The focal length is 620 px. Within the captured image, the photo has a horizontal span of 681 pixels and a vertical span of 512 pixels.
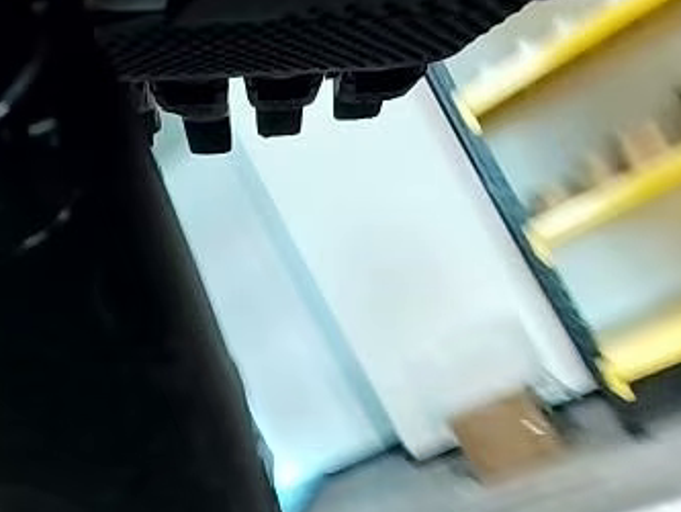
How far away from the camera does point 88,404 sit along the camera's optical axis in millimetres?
58

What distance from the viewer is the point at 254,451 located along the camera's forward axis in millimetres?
78

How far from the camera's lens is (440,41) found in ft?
0.253

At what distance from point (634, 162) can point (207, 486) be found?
1.820 metres

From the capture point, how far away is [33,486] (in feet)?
0.200

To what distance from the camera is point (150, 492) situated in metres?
0.065

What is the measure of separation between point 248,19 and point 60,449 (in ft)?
0.162

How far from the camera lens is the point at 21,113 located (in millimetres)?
48

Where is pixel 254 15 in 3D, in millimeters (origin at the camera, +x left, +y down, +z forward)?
(9, -25, 65)

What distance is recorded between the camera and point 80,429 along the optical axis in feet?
0.194

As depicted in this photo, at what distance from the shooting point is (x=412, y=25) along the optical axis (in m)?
0.072

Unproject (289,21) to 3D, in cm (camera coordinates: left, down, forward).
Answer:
(0.6, -2.5, 6.8)

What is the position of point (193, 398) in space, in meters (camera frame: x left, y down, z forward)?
(0.016, 0.016, 0.065)

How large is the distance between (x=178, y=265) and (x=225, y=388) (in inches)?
0.66

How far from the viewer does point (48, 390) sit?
0.184 feet
